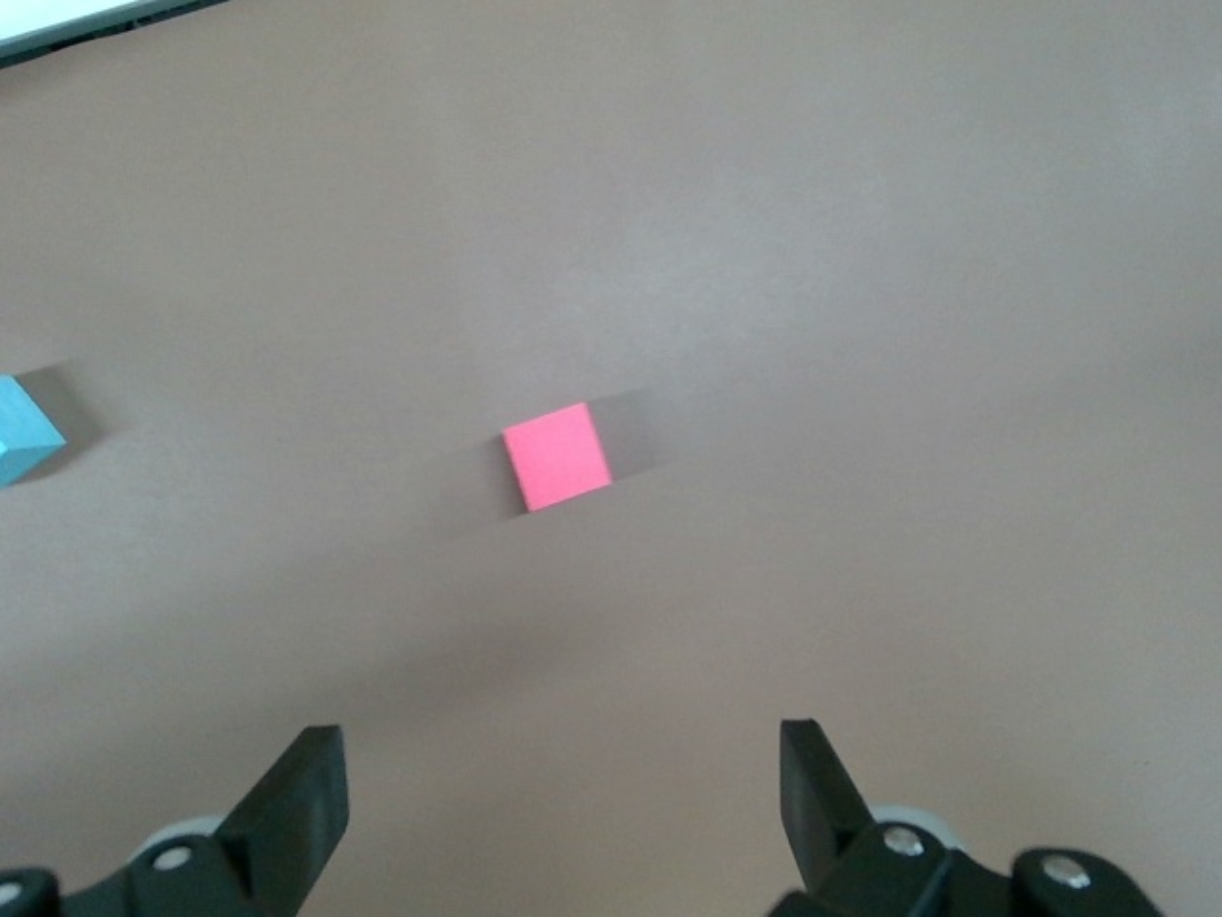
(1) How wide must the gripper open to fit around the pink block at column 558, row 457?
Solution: ~5.9 cm
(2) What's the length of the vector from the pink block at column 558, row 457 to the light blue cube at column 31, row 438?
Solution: ~36.8 cm
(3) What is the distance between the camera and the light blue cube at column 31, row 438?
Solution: ~51.0 cm
